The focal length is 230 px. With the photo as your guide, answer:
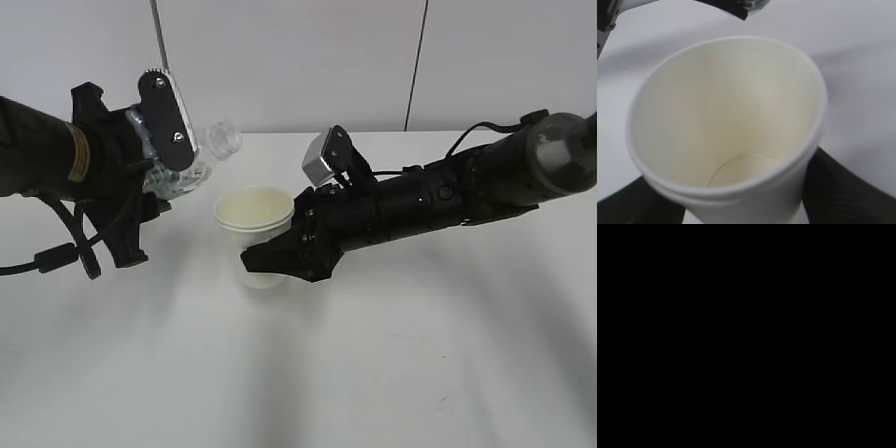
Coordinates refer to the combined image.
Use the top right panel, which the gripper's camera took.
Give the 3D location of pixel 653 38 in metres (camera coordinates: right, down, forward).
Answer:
(-0.188, -0.130, 0.460)

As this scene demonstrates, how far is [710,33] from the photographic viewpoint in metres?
0.422

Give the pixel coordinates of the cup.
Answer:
[728,121]

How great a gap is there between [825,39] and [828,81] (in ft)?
0.296

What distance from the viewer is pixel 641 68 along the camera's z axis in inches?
15.19

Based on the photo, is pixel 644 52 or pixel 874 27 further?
pixel 644 52

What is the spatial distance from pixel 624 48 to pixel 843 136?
0.433m

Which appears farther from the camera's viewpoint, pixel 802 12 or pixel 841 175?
pixel 802 12

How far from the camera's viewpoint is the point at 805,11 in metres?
0.403

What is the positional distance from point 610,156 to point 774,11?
355 millimetres

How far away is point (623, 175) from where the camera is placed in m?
0.242

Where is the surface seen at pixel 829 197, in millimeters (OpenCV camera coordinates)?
(29, 34, 83)

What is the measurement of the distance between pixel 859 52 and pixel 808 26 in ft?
0.333

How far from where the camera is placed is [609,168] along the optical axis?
0.829 ft

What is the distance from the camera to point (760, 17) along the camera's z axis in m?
0.425

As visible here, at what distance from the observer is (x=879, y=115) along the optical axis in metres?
0.229

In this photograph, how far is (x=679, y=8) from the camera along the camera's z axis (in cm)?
54.2

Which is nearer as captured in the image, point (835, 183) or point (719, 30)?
point (835, 183)
